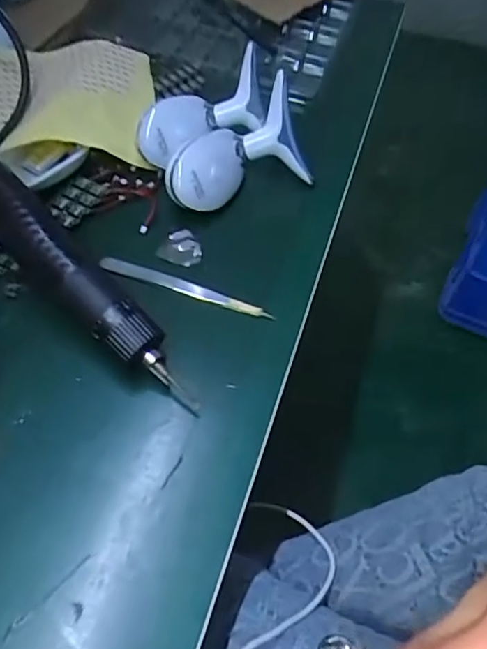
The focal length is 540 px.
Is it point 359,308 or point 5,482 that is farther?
point 359,308

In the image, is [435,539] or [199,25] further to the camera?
[199,25]

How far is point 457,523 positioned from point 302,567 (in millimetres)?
122

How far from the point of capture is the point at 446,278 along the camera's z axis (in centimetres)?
132.4

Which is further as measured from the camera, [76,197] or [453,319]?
[453,319]

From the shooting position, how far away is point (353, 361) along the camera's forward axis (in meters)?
1.36

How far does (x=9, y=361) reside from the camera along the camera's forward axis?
0.33 meters

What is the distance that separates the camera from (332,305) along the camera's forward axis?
136.9 centimetres

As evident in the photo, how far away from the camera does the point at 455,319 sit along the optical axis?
128.1cm

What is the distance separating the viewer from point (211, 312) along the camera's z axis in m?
0.37

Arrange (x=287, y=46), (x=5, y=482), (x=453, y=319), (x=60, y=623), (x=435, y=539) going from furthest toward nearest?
(x=453, y=319)
(x=287, y=46)
(x=435, y=539)
(x=5, y=482)
(x=60, y=623)

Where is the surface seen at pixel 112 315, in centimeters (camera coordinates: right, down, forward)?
(-7.6, -0.5, 31.5)

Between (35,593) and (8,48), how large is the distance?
402mm

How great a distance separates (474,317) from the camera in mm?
1252

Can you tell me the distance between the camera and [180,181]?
1.268 feet

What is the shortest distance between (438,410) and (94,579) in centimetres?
120.4

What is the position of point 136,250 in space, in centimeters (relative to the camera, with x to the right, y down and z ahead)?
(-7.7, -5.3, 38.6)

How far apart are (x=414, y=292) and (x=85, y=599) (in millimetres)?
1214

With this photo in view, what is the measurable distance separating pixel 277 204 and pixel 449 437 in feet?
3.56

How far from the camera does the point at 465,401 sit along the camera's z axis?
1308 mm

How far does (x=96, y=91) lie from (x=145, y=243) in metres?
0.14

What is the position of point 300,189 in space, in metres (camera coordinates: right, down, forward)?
(0.047, -0.110, 0.442)

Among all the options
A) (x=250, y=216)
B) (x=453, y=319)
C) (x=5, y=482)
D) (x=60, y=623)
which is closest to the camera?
(x=60, y=623)
